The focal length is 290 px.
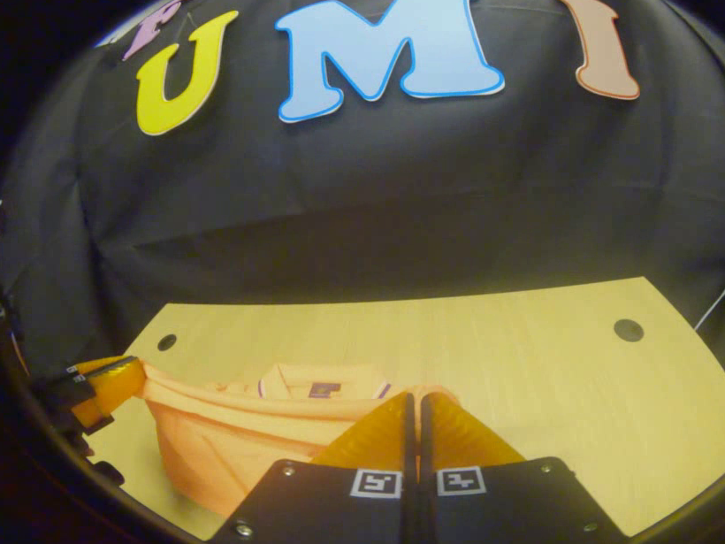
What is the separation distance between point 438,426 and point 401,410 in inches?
0.89

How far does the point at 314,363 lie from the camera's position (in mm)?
394

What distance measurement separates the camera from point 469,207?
1.327ft

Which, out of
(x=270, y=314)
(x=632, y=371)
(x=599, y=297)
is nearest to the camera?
(x=632, y=371)

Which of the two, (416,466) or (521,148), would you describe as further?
(521,148)

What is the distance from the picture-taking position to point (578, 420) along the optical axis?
0.20 metres

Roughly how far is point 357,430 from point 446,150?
1.327ft

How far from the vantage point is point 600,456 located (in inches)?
5.86

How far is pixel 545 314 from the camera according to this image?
37.8 cm

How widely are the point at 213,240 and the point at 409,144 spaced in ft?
1.38

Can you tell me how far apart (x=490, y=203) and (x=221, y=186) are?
1.549 feet

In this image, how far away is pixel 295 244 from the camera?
0.49 meters

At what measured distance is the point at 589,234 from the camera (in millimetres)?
377

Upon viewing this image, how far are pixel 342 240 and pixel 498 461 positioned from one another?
0.43m

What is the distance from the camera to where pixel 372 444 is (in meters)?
0.09

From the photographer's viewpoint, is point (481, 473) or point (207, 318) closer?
point (481, 473)

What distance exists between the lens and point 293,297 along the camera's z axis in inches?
21.55

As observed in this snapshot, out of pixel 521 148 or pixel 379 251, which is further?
pixel 379 251

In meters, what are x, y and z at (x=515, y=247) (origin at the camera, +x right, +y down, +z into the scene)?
(0.254, -0.048, 0.421)

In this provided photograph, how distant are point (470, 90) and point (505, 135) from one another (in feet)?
0.31

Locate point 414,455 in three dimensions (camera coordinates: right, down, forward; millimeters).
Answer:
(15, 74, 80)

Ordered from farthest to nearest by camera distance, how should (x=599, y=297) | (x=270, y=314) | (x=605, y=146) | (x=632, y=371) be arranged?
(x=270, y=314) → (x=599, y=297) → (x=605, y=146) → (x=632, y=371)

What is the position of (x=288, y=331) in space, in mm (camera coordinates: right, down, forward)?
(-131, 115, 473)
